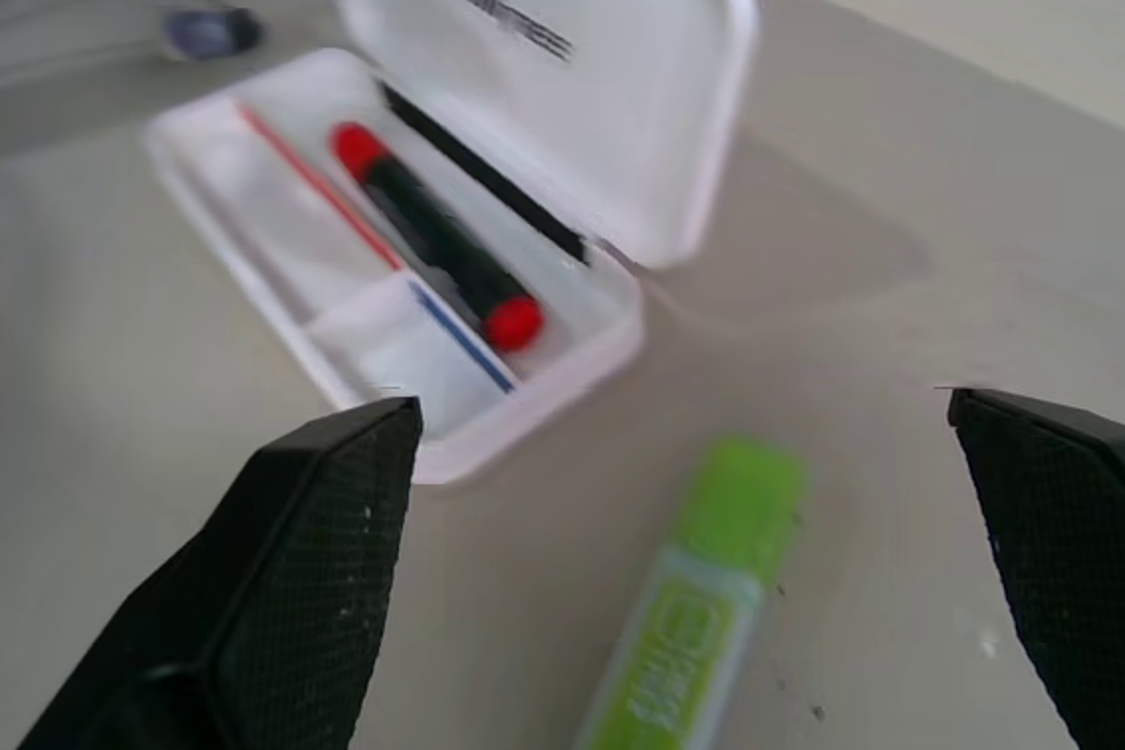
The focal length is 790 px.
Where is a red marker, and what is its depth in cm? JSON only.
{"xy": [508, 316], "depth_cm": 22.1}
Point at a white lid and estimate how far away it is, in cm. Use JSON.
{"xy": [566, 28], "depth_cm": 22.3}
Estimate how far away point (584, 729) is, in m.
0.169
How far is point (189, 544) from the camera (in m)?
0.065
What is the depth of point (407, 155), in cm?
29.1
